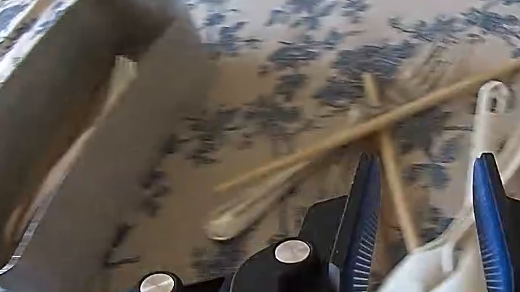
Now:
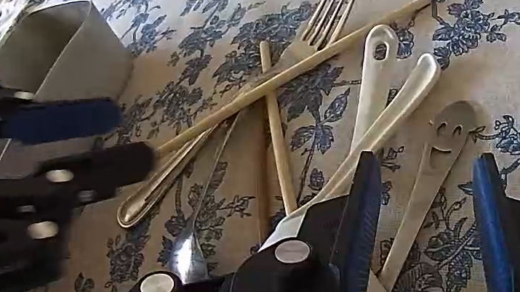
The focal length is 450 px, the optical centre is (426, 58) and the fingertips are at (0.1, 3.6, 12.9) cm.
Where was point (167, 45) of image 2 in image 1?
[253, 54]
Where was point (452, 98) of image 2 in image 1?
out of view
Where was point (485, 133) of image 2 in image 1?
out of view
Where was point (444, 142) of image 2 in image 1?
out of view
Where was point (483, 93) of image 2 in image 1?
out of view
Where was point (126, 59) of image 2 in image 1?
[207, 61]
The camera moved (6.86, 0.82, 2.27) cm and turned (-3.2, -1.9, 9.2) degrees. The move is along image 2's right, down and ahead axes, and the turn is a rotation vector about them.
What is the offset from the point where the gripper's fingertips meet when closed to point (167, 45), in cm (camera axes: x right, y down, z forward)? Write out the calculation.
In image 1: (253, 54)
Lens distortion: too large to triangulate
Depth by eye ≈ 26.8 cm
Right of the camera ≈ -17.5 cm
Down from the camera ≈ -0.9 cm
From the fingertips = (right, down, depth) − fingertips = (-17.5, -0.9, 26.8) − (0.1, 3.6, 12.9) = (-17.6, -4.5, 13.9) cm
Is that point where the fingertips would close? no
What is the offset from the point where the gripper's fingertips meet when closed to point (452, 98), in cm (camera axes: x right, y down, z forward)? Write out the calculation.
In image 1: out of view, so can't triangulate
Depth by eye ≈ 20.2 cm
Right of the camera = (x − centre x) × depth ÷ focal length = (452 − 426) × 20.2 ÷ 450 = 1.2 cm
Down from the camera = (y − centre y) × depth ÷ focal length = (98 − 58) × 20.2 ÷ 450 = 1.8 cm
From the fingertips = (right, down, depth) − fingertips = (1.2, 1.8, 20.2) − (0.1, 3.6, 12.9) = (1.1, -1.8, 7.3) cm
Is that point where the fingertips would close? no
